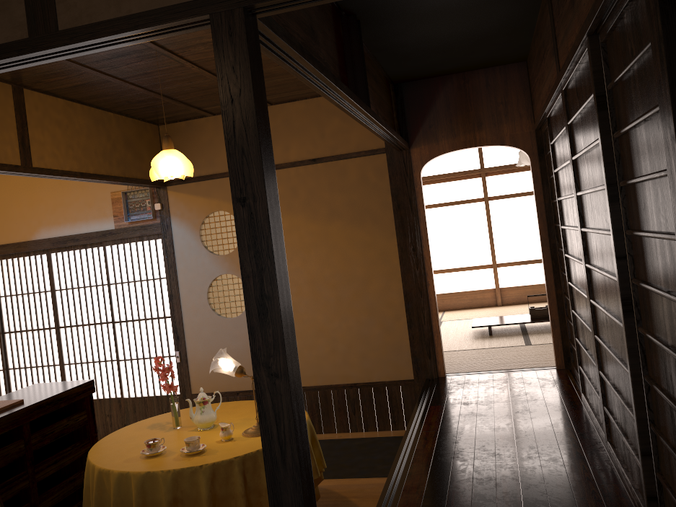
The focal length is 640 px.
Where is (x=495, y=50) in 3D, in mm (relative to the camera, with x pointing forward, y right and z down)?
(4818, 1195, -1546)

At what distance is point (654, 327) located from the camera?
234 cm

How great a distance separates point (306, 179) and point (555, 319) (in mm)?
2458

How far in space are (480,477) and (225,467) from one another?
1316 millimetres

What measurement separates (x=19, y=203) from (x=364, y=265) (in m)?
3.64

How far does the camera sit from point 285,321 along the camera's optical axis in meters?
1.82

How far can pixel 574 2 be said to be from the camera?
2.72 m

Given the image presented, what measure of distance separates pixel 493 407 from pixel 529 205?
31.6 ft

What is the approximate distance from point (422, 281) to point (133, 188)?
293cm

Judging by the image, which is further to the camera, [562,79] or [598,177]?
[562,79]

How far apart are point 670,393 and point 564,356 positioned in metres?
3.22

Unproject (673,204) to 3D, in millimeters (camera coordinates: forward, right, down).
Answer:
(1633, 854, -125)

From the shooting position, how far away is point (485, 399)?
4.77 metres

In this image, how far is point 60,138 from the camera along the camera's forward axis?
15.2ft

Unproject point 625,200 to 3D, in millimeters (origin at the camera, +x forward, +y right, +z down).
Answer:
(2528, 1136, -208)

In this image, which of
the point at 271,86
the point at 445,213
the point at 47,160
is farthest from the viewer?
the point at 445,213

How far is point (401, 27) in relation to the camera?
3980 millimetres

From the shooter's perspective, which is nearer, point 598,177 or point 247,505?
point 598,177

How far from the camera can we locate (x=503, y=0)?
3717mm

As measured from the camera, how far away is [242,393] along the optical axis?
237 inches

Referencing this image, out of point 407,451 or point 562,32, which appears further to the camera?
point 407,451

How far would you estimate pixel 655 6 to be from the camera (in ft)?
5.11

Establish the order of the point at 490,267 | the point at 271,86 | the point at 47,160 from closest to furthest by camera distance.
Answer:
the point at 47,160 < the point at 271,86 < the point at 490,267
